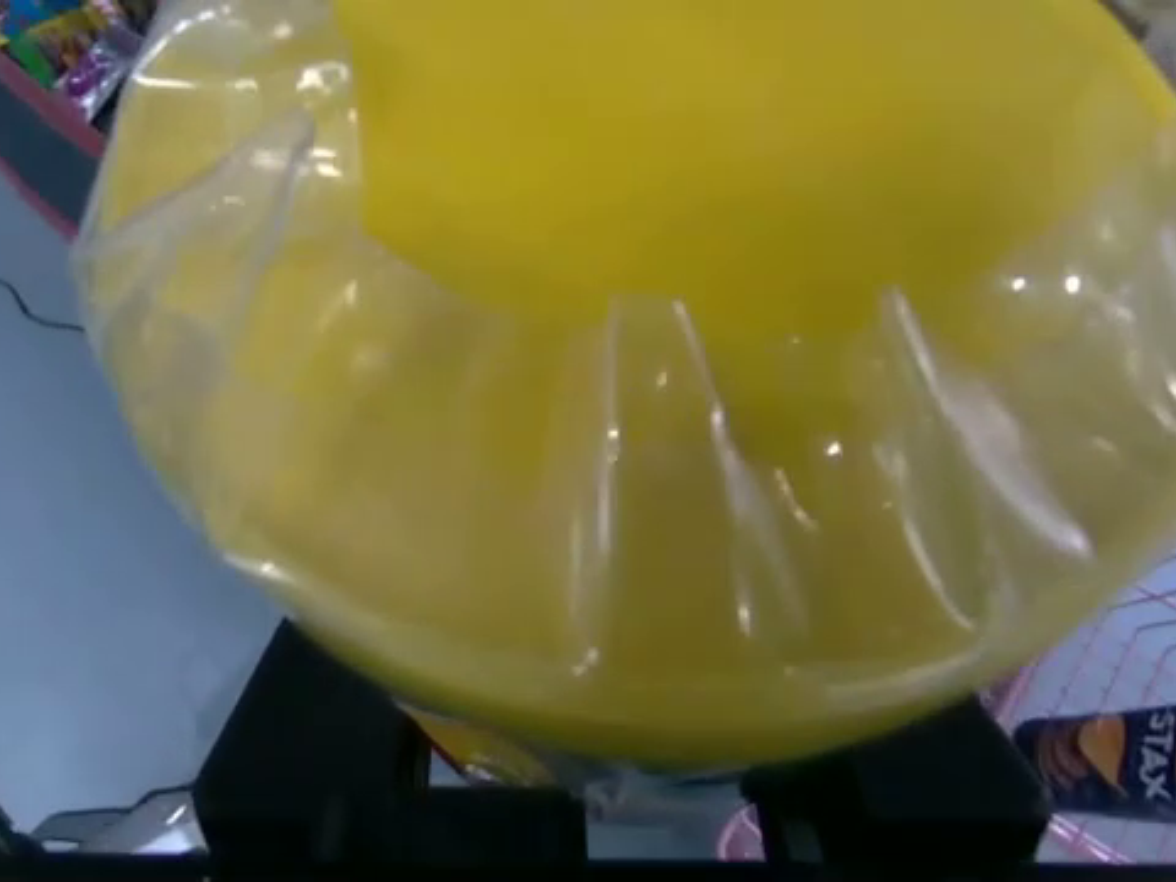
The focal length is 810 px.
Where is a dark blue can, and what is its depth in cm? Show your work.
Position in the image: (1172, 753)
Opposite edges: (1152, 709), (1152, 819)
Apparent size = 819 - 709 = 110 px
Actual size: about 6.1 cm
Depth = focal length * actual size / apparent size = 810 * 6.1 / 110 = 44.9 cm
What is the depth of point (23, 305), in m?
1.55
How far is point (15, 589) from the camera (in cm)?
134.7
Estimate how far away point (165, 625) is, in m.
1.30
